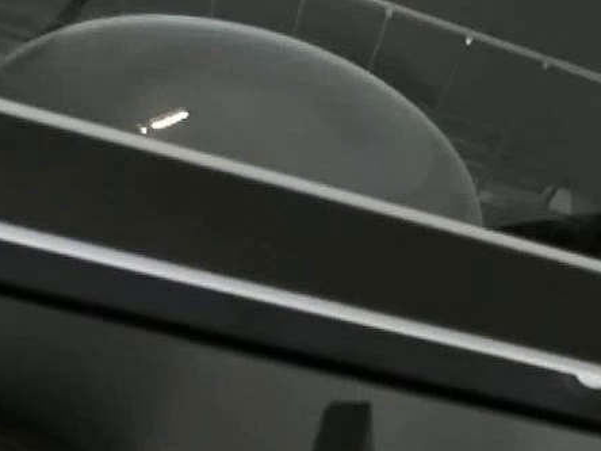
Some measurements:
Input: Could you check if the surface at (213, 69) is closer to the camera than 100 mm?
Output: No.
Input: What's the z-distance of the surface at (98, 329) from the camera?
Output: 214 mm.
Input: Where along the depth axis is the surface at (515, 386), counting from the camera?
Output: 219 mm.
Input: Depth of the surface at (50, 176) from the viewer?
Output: 182 mm.
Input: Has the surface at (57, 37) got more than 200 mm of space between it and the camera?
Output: Yes.
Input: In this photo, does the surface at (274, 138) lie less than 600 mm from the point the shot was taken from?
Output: Yes.
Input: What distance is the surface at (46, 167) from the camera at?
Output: 183 mm.
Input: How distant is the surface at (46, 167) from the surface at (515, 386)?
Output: 109 mm.
